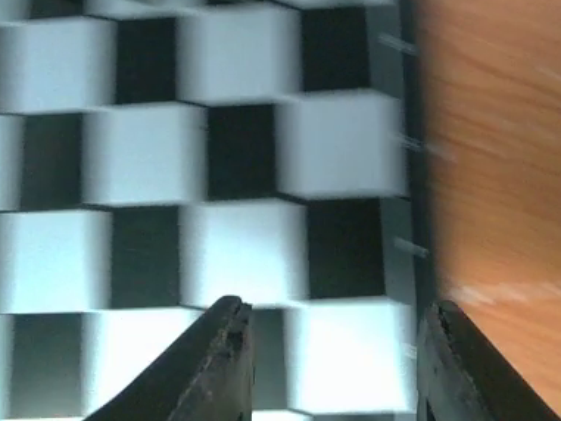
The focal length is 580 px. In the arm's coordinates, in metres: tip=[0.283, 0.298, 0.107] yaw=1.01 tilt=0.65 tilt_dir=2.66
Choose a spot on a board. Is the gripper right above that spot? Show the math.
Board: at (143, 83)
Going straight down, the gripper lands at: (360, 277)
Offset right in the picture: about -0.070 m
Offset up in the picture: about 0.062 m
Picture right, in the arm's axes = (cos(yaw), sin(yaw)) = (cos(1.01), sin(1.01)) = (0.532, 0.847)
Picture up, in the arm's axes = (-sin(yaw), cos(yaw)) = (-0.847, 0.532)
Move = offset right * picture right + offset up * picture up = -0.070 * (0.532, 0.847) + 0.062 * (-0.847, 0.532) = (-0.090, -0.026) m
Goal = tip + move = (0.283, 0.298) + (-0.090, -0.026) = (0.193, 0.272) m
Distance to move = sqrt((-0.090)^2 + (-0.026)^2) = 0.094 m
Lined up (within 0.02 m)? 0.094 >= 0.02, so no
